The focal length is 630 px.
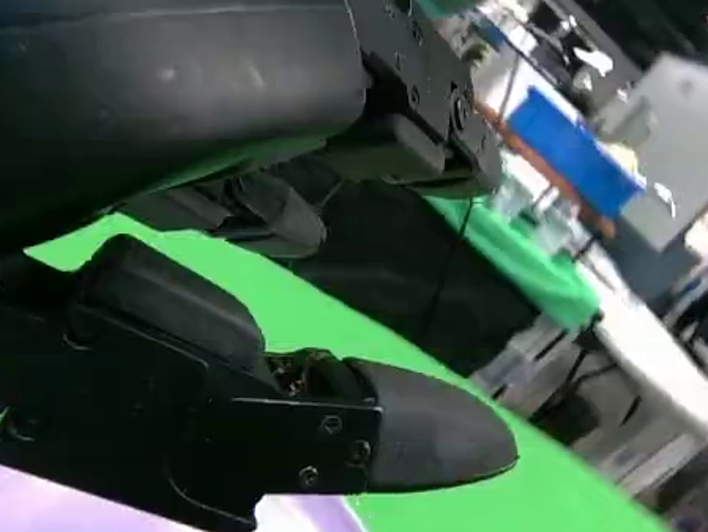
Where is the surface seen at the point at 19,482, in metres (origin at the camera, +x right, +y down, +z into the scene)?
(-0.120, 0.078, 0.223)

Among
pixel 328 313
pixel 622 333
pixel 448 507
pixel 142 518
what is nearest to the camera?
pixel 142 518

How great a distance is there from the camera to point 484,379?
3.295ft

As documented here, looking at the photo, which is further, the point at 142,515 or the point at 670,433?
the point at 670,433

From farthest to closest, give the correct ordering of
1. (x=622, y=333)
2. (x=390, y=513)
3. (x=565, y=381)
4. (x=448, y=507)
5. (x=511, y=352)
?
1. (x=565, y=381)
2. (x=622, y=333)
3. (x=511, y=352)
4. (x=448, y=507)
5. (x=390, y=513)

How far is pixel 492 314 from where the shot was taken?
0.950 m

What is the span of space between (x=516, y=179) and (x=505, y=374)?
1.040 ft

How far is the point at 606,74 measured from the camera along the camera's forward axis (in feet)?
18.329

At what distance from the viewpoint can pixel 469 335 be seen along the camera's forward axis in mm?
968

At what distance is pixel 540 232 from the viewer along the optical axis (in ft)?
3.187

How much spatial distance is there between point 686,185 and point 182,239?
1108mm

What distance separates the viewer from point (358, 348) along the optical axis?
508 mm

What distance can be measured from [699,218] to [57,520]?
4.058 ft

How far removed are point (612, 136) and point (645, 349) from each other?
577 millimetres

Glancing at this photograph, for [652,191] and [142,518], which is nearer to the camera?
[142,518]

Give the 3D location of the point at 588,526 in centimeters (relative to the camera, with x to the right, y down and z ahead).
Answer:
(20.7, 23.1, 52.8)

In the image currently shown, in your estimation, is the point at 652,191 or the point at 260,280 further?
the point at 652,191

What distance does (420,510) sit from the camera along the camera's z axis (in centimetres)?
38.5

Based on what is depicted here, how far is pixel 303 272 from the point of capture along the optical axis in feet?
3.026

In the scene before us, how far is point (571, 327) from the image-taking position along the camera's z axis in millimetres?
954

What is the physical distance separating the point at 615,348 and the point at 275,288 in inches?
29.60

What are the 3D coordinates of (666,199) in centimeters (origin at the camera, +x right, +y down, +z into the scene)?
(52.8, -11.3, 103.3)

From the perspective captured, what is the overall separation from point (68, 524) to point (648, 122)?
4.931 ft
